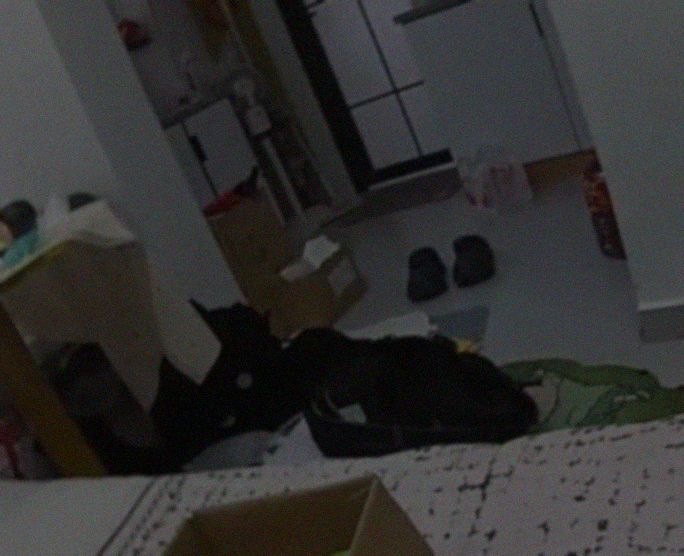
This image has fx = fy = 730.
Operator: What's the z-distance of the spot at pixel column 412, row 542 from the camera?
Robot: About 1.3 feet
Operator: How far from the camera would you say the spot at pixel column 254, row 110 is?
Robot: About 10.5 feet
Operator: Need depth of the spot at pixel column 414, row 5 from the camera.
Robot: About 8.7 feet
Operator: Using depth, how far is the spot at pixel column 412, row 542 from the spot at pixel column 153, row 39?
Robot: About 10.2 feet
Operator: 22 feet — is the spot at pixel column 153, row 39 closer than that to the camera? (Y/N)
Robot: Y
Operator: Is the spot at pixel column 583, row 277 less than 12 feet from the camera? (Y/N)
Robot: Y
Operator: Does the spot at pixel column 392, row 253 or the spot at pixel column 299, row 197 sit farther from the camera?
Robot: The spot at pixel column 299, row 197
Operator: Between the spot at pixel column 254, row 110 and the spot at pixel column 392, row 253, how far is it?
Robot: About 3.5 feet
